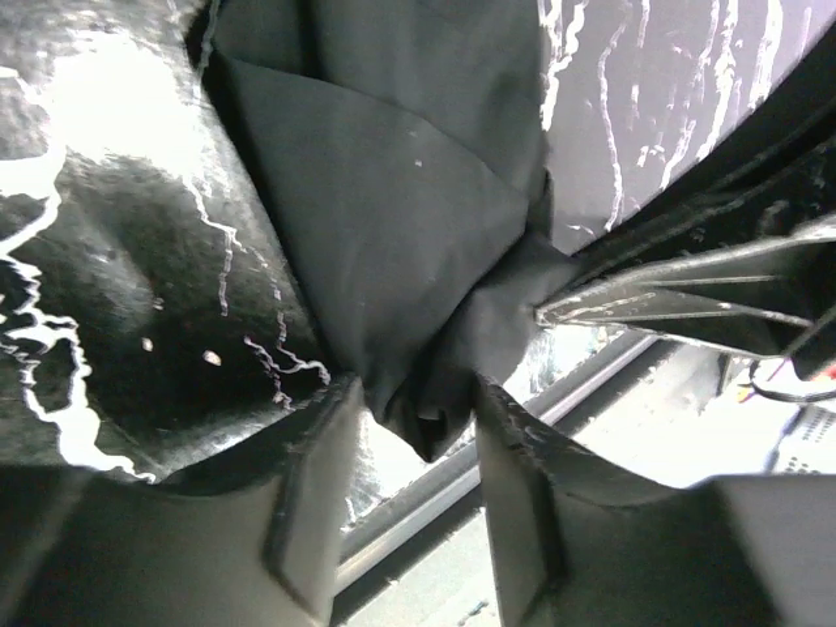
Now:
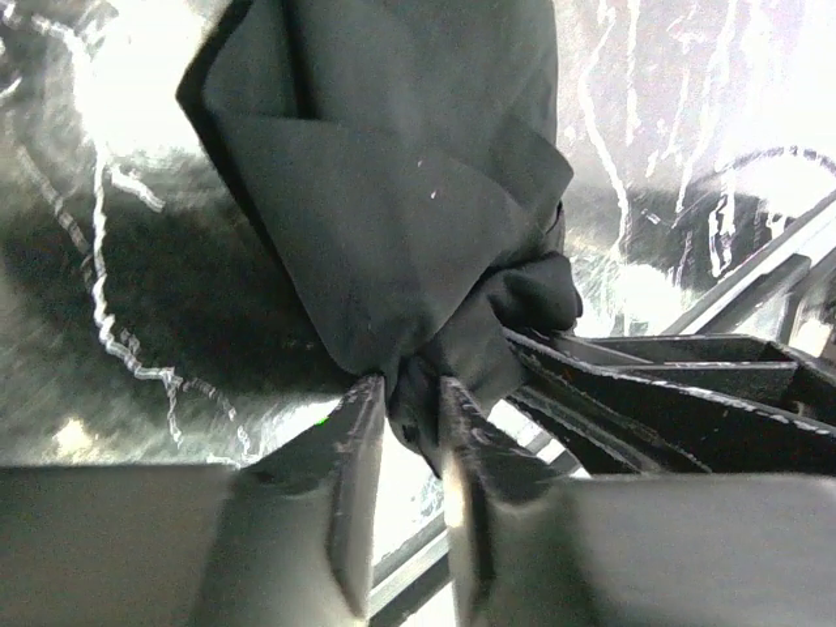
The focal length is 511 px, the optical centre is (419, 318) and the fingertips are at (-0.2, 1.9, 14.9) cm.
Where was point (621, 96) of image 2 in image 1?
[627, 85]
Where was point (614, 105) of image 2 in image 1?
[621, 92]
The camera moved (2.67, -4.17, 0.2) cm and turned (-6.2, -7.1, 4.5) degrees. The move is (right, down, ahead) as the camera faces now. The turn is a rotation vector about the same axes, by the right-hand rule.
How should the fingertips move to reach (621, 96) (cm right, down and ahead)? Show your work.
Match in image 1: (627, 85)
Lens distortion: small
With the camera's turn undone = (627, 85) rotated by (6.2, 7.1, -4.5) degrees = (697, -24)
Shift in y = -24 - 96 = -120 px
Pixels from centre = -24 - 318 = -342 px
Depth = (focal length · move down - pixels from centre · move ahead) / shift = (511 · (-4.17) - (-342) · 0.2) / (-120) = (-2130.87 - (-68.4)) / (-120) = -2062.47 / (-120) = 17.2 cm
Right of the camera = (x - centre x) · depth / focal length = (621 - 419) · 17.2 / 511 = 6.8 cm
Down from the camera = (y - centre y) · depth / focal length = (96 - 318) · 17.2 / 511 = -7.5 cm
Offset = (right, down, depth) - fingertips = (6.8, -7.5, 17.2) - (-0.2, 1.9, 14.9) = (7.0, -9.4, 2.3) cm
Between the fingers? no
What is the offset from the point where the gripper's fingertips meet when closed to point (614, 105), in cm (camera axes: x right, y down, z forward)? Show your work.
Match in image 1: (621, 92)
Lens distortion: small
With the camera's turn undone = (621, 92) rotated by (6.2, 7.1, -4.5) degrees = (690, -14)
Shift in y = -14 - 105 = -119 px
Pixels from centre = -14 - 318 = -332 px
Depth = (focal length · move down - pixels from centre · move ahead) / shift = (511 · (-4.17) - (-332) · 0.2) / (-119) = (-2130.87 - (-66.4)) / (-119) = -2064.47 / (-119) = 17.3 cm
Right of the camera = (x - centre x) · depth / focal length = (614 - 419) · 17.3 / 511 = 6.6 cm
Down from the camera = (y - centre y) · depth / focal length = (105 - 318) · 17.3 / 511 = -7.2 cm
Offset = (right, down, depth) - fingertips = (6.6, -7.2, 17.3) - (-0.2, 1.9, 14.9) = (6.8, -9.1, 2.4) cm
Between the fingers? no
